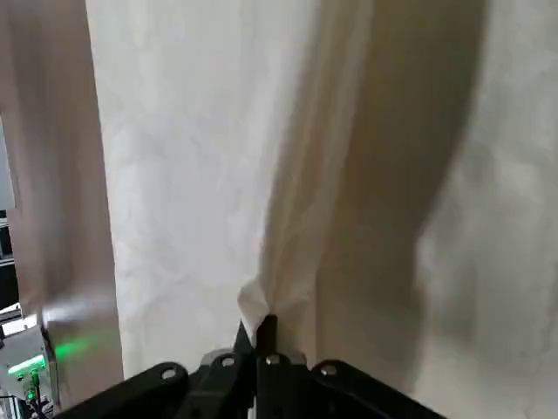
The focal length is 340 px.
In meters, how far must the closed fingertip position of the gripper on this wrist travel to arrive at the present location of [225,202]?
0.087

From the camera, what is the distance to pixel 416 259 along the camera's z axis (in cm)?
13.1

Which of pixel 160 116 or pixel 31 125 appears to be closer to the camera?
pixel 160 116

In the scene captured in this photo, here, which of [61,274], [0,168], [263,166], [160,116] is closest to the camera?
[263,166]

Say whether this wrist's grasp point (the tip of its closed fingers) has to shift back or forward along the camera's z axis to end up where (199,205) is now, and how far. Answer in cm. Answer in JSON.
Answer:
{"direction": "forward", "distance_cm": 7.9}

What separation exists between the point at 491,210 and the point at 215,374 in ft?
0.332

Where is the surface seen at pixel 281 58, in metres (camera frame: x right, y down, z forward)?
(0.000, -0.071, 0.156)

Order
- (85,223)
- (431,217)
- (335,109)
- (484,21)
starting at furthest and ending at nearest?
(85,223) → (335,109) → (431,217) → (484,21)

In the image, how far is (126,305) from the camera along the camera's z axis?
13.87 inches

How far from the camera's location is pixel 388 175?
0.444ft

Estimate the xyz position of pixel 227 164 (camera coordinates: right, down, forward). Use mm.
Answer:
(-32, -28, 205)

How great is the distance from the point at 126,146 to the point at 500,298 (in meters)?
0.299

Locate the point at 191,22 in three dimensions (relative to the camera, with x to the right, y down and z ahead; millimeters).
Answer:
(-55, -117, 208)

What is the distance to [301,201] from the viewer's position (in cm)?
15.4

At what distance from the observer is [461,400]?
0.125 meters

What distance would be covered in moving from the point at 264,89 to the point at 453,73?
89 millimetres

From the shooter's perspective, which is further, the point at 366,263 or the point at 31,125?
the point at 31,125

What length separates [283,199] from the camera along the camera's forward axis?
149mm

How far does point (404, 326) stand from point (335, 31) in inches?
4.90

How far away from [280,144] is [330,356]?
4.32 inches

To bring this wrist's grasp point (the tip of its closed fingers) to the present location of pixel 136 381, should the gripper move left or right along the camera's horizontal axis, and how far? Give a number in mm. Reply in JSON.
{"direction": "left", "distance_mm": 34}

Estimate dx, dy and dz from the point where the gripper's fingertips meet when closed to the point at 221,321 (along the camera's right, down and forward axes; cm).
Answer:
(-3.2, 2.2, 7.8)

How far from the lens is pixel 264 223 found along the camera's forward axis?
150 millimetres

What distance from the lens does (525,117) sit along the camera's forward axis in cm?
9.9

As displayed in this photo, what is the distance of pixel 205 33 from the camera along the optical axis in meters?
0.200

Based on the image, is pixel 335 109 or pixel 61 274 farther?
pixel 61 274

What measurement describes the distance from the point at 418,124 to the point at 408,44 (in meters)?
0.029
